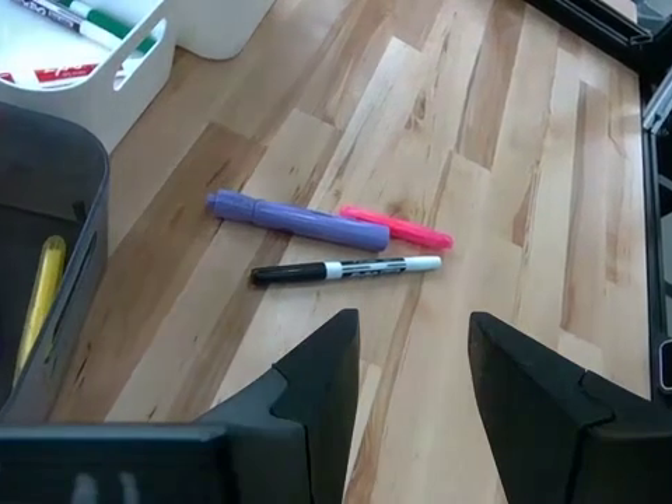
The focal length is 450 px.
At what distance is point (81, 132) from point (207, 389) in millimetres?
143

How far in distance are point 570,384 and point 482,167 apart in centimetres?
36.0

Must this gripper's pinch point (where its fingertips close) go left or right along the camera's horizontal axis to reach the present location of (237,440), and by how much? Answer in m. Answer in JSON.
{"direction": "left", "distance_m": 0.028}

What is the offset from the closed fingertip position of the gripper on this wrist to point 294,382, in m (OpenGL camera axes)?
(-0.027, 0.000, 0.039)

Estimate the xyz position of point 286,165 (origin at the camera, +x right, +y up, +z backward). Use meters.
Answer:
(-0.035, 0.063, -0.337)

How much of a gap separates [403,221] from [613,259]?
22.2 cm

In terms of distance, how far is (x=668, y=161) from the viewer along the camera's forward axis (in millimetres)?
638

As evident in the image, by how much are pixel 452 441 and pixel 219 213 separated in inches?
8.22

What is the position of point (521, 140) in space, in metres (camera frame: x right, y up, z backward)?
(0.184, 0.110, -0.433)

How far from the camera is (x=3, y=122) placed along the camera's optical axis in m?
0.215

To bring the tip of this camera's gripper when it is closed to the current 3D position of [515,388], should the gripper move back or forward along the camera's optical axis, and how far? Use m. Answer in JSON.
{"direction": "back", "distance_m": 0.032}

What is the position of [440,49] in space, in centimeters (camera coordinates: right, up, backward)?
(10.7, 20.7, -45.5)

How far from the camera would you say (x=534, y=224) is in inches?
15.30

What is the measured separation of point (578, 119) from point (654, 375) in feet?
0.931

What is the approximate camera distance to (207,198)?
298 millimetres

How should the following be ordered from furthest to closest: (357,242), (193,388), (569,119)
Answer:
(569,119) → (357,242) → (193,388)

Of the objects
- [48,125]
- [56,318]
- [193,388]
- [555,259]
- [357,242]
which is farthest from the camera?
[555,259]

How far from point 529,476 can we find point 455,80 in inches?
17.04

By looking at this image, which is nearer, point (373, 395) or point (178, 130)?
point (373, 395)

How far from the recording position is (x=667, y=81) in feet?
1.692

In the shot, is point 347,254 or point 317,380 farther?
point 347,254

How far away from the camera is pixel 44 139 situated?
22.0 centimetres

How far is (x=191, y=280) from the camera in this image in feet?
0.921

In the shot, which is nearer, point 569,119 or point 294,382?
point 294,382

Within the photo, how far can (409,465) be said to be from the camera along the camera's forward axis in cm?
26.9

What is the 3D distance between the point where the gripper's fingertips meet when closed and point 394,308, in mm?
206

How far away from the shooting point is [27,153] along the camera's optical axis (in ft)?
0.754
